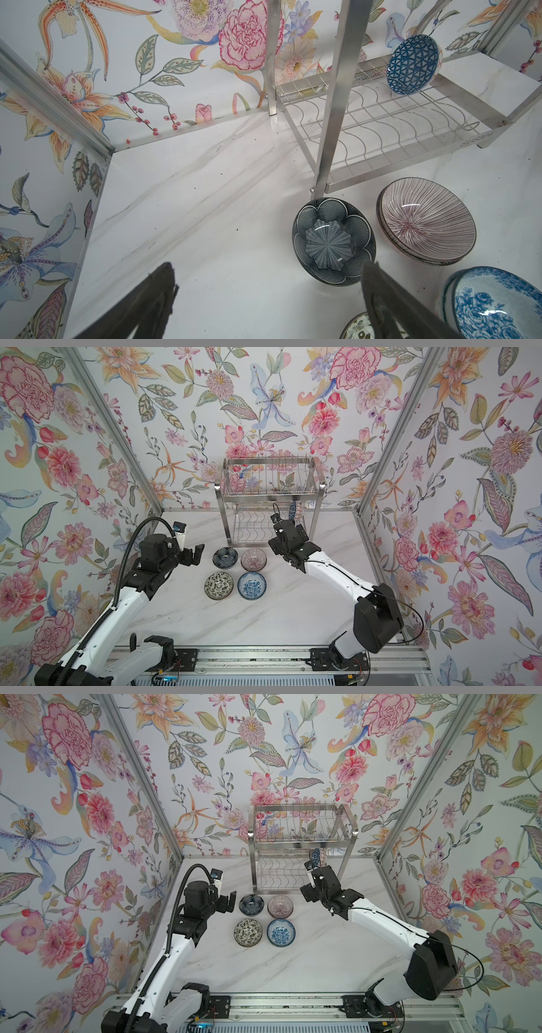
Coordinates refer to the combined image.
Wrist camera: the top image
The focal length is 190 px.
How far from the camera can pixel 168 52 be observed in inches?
16.26

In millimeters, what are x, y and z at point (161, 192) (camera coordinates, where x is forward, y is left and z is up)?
(409, 230, -56)

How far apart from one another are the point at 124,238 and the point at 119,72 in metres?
0.327

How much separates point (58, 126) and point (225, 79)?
0.383m

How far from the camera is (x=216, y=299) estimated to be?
0.958ft

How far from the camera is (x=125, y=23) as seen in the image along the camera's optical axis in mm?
361

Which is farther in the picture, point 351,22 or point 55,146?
point 55,146

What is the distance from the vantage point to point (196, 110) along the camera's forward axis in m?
0.526

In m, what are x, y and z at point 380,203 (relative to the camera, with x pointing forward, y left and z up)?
(0.283, -0.167, -0.053)

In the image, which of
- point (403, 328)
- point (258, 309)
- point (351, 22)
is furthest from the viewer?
point (258, 309)

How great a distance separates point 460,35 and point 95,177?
1120mm

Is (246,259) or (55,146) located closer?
(246,259)

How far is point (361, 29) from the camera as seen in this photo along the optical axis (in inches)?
5.66

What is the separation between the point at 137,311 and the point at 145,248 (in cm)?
34.2

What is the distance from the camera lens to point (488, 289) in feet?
0.774

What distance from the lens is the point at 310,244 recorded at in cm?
30.7

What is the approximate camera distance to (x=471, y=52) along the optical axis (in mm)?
620
